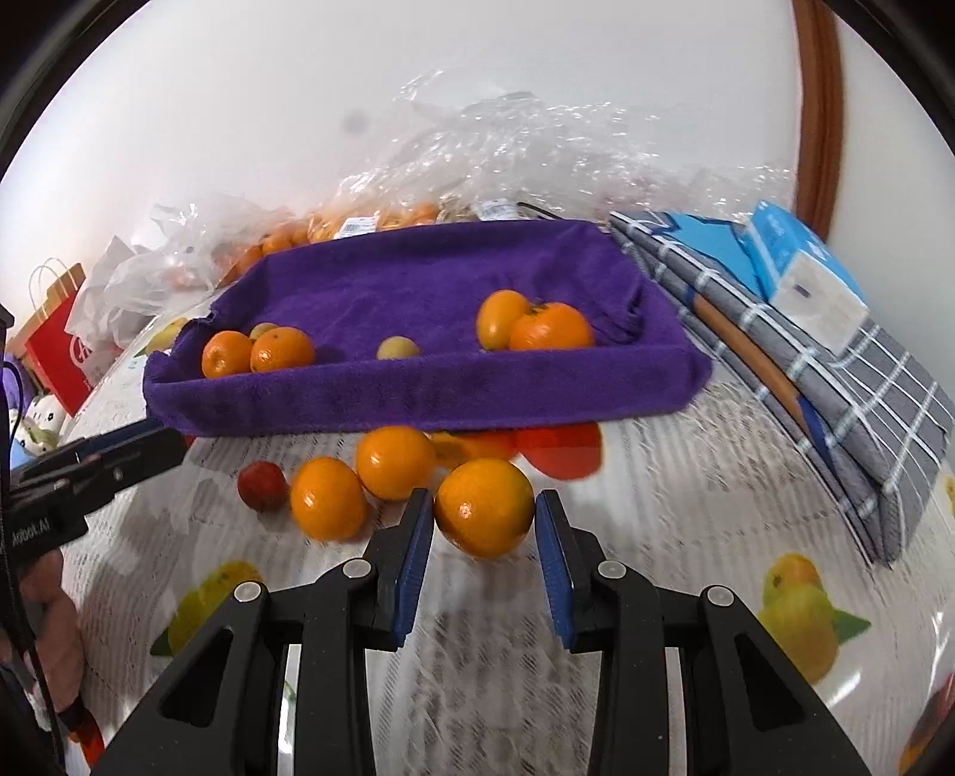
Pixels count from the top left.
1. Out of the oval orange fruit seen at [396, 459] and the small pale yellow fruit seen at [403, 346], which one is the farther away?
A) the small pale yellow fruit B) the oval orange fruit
A) the small pale yellow fruit
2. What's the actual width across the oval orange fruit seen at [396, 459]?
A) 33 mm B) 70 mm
A) 33 mm
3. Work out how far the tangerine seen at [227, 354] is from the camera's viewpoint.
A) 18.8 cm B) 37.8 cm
A) 18.8 cm
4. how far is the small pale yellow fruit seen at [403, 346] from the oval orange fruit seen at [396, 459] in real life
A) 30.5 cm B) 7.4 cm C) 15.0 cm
B) 7.4 cm
